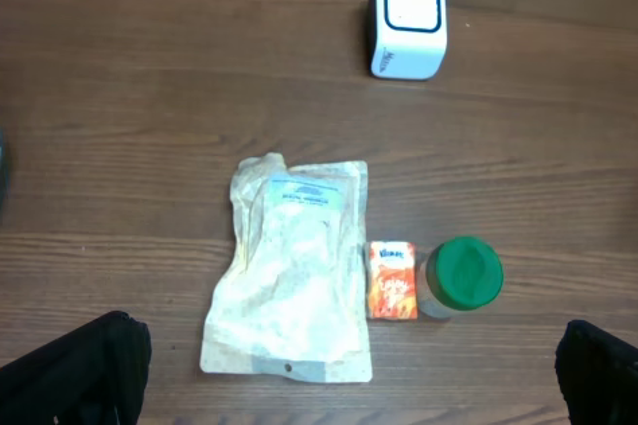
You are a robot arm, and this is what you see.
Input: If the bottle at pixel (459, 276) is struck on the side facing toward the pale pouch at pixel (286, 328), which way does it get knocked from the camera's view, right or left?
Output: right
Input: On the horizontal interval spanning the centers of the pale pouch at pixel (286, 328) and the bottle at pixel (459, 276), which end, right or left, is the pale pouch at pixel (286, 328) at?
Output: left
